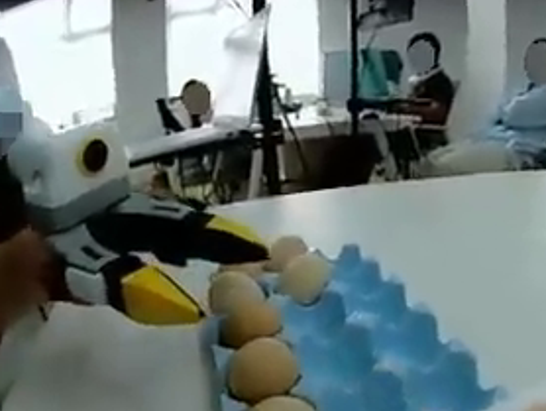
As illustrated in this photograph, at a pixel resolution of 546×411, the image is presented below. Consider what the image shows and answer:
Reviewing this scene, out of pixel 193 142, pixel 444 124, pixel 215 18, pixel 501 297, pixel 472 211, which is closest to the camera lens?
pixel 501 297

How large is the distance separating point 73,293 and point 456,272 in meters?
0.342

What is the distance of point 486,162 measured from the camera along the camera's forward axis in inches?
72.02

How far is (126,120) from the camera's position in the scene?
4.397 metres

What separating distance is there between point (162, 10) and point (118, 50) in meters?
0.623

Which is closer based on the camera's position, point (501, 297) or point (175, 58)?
point (501, 297)

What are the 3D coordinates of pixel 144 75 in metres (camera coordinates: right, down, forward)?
(-1.492, -1.451, 4.327)

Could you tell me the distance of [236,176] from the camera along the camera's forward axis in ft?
8.211

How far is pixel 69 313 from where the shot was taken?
1.336 feet

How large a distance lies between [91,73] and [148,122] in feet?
3.068

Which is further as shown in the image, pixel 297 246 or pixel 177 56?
pixel 177 56

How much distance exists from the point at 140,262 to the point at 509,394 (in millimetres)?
217

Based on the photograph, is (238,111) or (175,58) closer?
(238,111)

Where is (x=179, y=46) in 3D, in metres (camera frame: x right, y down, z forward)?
(-1.115, -1.764, 4.310)

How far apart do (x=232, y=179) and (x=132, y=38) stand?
2.819 meters

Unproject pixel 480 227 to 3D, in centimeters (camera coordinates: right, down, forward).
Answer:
(26.8, 2.4, 49.1)

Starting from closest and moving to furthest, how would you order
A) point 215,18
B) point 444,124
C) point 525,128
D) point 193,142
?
point 193,142 → point 525,128 → point 444,124 → point 215,18

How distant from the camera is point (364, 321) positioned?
0.821 feet

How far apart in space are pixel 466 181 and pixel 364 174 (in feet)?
5.333

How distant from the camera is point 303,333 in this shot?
0.250 meters

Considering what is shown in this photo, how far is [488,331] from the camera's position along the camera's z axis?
10.81 inches

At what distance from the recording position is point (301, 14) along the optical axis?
14.080ft

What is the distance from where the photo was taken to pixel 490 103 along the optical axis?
12.420 feet
